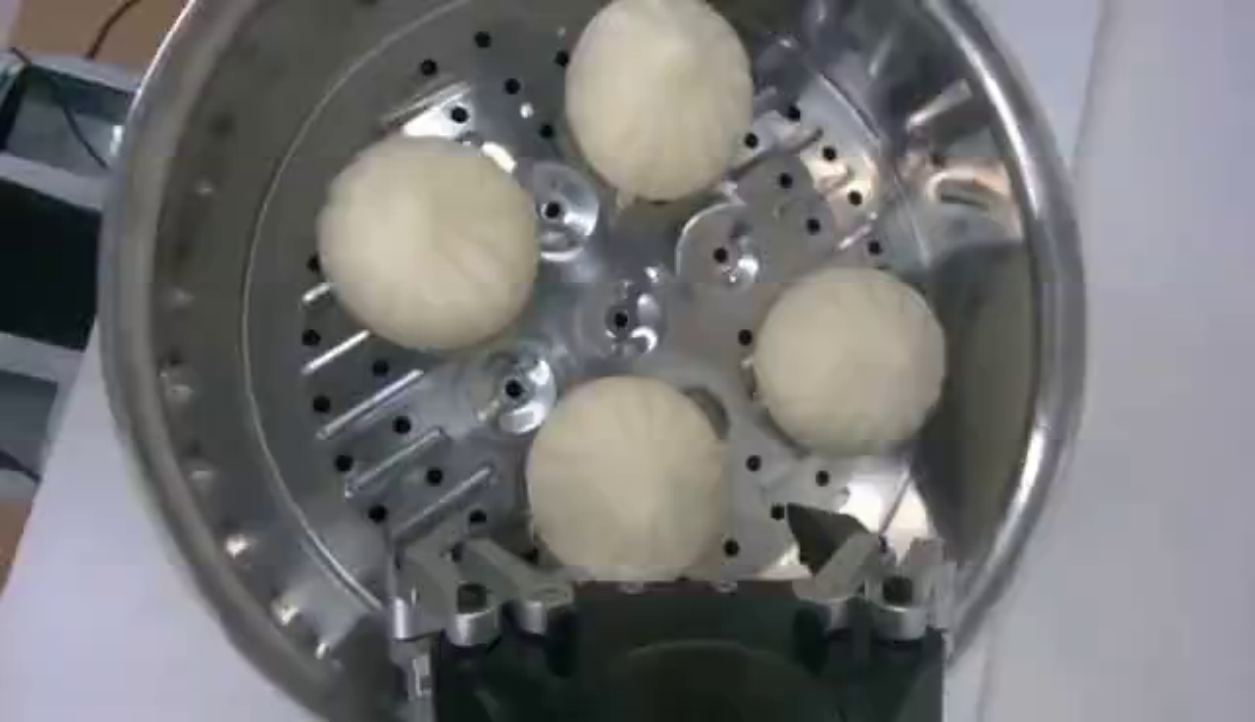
To grasp the cream-white round bun at <428, 244>, the gripper must open about 7.2 centimetres.
In this image, the depth of the cream-white round bun at <428, 244> is roughly 20.0 centimetres.
